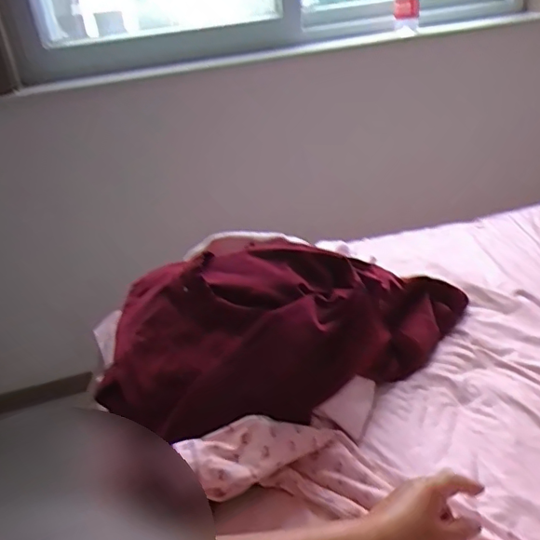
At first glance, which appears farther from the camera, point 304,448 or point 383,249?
point 383,249

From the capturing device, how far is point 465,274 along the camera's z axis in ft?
3.436

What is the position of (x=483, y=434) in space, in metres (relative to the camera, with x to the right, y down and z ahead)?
(0.281, 0.216, 0.720)

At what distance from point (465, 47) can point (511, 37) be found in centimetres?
13.5

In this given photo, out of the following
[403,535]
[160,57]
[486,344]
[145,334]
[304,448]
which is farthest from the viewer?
[160,57]

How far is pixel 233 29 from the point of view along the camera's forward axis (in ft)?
4.675

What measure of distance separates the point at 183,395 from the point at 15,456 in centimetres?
109.7

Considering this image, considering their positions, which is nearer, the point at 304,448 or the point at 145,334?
the point at 304,448

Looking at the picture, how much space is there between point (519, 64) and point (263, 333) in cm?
155.0

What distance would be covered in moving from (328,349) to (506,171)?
168.2cm

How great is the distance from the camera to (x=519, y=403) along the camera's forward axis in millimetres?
754

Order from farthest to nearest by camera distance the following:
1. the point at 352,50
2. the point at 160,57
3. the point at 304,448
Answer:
1. the point at 352,50
2. the point at 160,57
3. the point at 304,448

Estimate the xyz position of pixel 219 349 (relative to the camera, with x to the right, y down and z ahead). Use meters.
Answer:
(-0.065, 0.102, 0.703)

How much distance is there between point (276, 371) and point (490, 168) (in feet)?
5.703

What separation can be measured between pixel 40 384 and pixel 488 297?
1.293m

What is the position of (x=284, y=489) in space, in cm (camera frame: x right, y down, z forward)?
(1.8, 26.9, 67.3)

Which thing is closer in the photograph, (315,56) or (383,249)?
(383,249)

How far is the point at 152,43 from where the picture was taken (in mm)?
1302

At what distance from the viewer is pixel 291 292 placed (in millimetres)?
749

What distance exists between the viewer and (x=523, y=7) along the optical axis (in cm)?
162.6

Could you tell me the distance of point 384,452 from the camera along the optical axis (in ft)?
2.324

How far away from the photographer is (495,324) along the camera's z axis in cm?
90.8

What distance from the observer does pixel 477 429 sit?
28.66 inches
